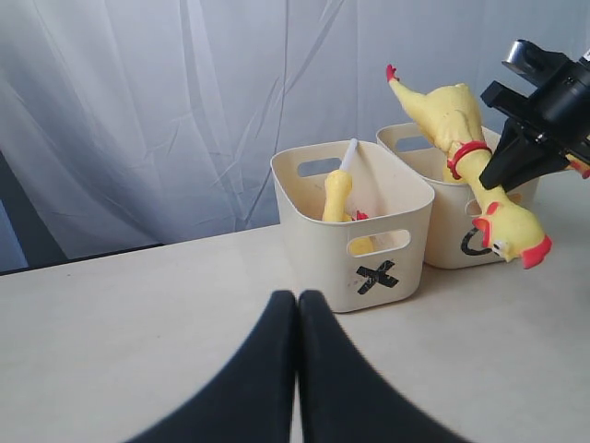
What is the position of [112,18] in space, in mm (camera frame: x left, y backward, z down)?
(283, -716, -284)

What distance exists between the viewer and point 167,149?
2.785 ft

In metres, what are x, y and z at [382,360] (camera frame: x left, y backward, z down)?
(-0.100, -0.517, 0.181)

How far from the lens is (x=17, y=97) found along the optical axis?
801 mm

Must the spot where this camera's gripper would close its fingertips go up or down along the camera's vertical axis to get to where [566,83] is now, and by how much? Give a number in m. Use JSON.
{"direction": "up", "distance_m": 0.129}

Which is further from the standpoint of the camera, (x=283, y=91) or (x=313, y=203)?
(x=283, y=91)

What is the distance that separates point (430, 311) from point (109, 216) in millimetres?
707

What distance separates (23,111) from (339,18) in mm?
580

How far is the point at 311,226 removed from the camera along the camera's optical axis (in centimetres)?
52.3

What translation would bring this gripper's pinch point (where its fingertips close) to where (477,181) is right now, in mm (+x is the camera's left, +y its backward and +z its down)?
(-184, -341, -52)

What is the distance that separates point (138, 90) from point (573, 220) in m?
0.764

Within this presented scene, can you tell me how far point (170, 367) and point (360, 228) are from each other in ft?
0.888

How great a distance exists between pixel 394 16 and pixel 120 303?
2.119 feet

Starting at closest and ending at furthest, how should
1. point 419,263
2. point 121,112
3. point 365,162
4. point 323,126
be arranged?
point 419,263, point 365,162, point 121,112, point 323,126

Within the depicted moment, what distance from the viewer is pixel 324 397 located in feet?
0.232

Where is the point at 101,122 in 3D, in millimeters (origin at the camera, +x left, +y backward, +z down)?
(340, -810, -139)

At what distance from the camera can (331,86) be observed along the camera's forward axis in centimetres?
83.8

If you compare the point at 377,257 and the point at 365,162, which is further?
the point at 365,162

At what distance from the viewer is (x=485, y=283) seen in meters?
0.627

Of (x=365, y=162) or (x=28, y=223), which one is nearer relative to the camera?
(x=365, y=162)

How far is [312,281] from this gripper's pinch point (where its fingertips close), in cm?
46.1

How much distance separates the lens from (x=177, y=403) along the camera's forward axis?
482 millimetres

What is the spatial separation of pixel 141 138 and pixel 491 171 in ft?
2.033

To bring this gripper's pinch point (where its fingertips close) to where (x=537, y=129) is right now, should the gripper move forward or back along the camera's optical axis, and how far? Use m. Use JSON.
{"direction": "forward", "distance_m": 0.273}

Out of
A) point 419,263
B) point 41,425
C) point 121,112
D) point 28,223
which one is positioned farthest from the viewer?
point 28,223

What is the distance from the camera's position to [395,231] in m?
0.525

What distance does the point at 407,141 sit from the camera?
2.766 feet
